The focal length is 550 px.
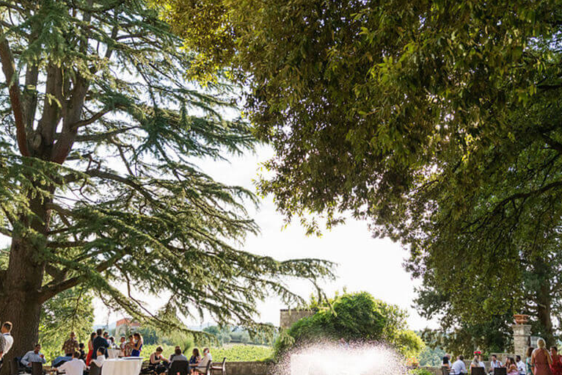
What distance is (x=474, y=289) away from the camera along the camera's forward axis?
10.1 meters

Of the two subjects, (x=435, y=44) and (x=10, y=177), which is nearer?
(x=435, y=44)

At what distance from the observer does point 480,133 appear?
16.4 feet

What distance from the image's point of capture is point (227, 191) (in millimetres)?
15888

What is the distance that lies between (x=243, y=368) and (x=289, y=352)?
1843 millimetres

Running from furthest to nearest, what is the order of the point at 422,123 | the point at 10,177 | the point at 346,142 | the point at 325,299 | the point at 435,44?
the point at 325,299 > the point at 10,177 > the point at 346,142 > the point at 422,123 > the point at 435,44

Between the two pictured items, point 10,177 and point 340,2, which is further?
point 10,177

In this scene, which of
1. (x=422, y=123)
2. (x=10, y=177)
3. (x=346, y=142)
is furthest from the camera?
(x=10, y=177)

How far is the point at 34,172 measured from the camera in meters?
12.7

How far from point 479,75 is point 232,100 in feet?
39.5

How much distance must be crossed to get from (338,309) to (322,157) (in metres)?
14.2

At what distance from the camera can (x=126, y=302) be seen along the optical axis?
47.9ft

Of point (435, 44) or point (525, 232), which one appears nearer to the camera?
point (435, 44)

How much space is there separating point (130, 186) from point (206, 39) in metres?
9.47

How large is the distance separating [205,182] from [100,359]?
5383 millimetres

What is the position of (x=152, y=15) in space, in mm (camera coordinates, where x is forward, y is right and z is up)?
(15035, -3341, 4516)

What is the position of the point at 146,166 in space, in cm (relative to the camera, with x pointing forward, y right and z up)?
(1697, -398, 63)

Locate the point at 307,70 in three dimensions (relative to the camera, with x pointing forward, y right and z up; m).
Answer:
(5.64, 0.28, 1.19)

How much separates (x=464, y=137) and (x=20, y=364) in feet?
42.9

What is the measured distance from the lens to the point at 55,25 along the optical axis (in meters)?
12.3

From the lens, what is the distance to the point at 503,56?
14.0ft

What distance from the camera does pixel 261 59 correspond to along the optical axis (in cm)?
623

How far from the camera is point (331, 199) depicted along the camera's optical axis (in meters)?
7.33
